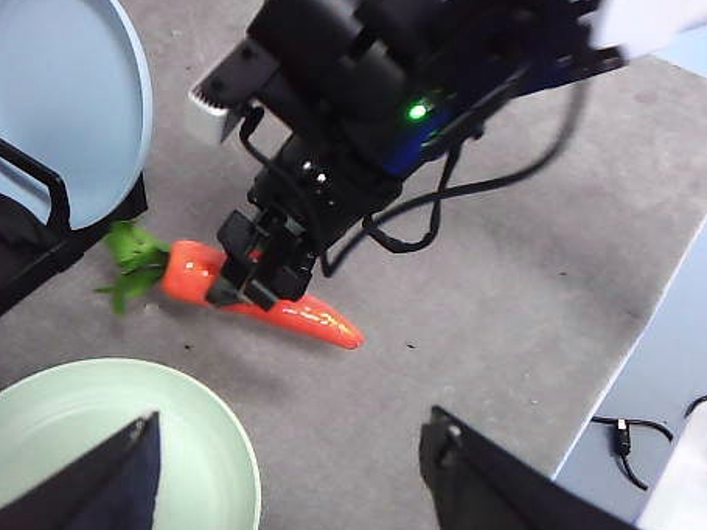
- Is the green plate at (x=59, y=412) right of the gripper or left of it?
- left
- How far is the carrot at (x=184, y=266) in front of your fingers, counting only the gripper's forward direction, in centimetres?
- around 37 cm
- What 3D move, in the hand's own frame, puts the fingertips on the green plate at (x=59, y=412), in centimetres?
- left 16 cm, down 17 cm and forward 30 cm
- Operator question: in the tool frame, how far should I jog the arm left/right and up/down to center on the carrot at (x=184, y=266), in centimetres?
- left 8 cm and down 9 cm
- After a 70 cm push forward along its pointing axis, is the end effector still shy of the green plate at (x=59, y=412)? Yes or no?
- no
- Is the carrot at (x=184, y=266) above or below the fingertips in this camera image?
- above
